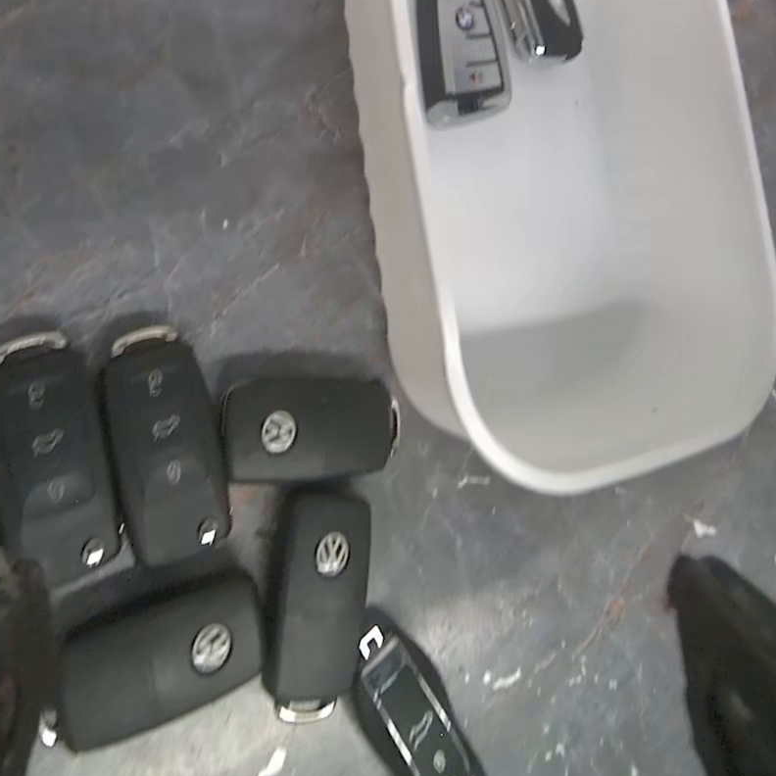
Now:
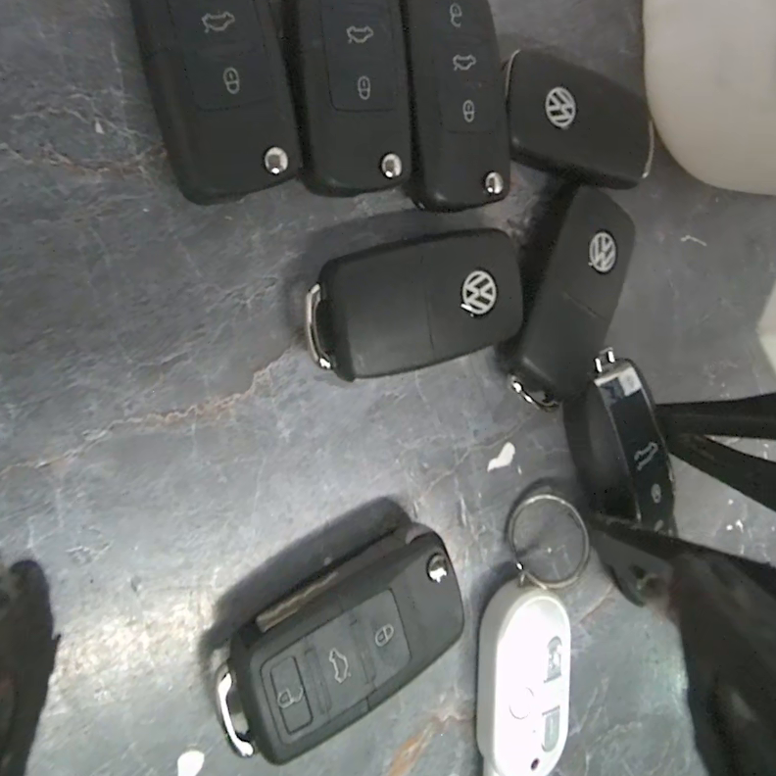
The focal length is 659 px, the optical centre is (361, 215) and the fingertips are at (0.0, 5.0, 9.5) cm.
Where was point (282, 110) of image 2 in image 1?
out of view
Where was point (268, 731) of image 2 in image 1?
out of view
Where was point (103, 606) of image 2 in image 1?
out of view
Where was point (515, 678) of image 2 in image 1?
out of view
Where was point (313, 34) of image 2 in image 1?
out of view
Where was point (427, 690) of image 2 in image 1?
out of view
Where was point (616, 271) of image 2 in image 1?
[353, 567]
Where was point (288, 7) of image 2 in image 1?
out of view
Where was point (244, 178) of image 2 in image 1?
out of view
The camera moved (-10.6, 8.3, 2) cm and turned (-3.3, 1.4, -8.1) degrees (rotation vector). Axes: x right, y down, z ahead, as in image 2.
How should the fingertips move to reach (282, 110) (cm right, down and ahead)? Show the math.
In image 1: out of view, so can't triangulate
Depth ≈ 16.7 cm
Right of the camera ≈ -2.0 cm
Down from the camera ≈ -2.5 cm
From the fingertips = (right, down, depth) − fingertips = (-2.0, -2.5, 16.7) − (0.0, 5.0, 9.5) = (-2.0, -7.5, 7.2) cm
If I closed now, would that point be between the fingertips? no
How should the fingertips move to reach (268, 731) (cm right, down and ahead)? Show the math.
In image 1: out of view, so can't triangulate
Depth ≈ 16.1 cm
Right of the camera ≈ -2.3 cm
Down from the camera ≈ 11.8 cm
From the fingertips = (right, down, depth) − fingertips = (-2.3, 11.8, 16.1) − (0.0, 5.0, 9.5) = (-2.3, 6.8, 6.6) cm
If I closed now, would that point be between the fingertips? no
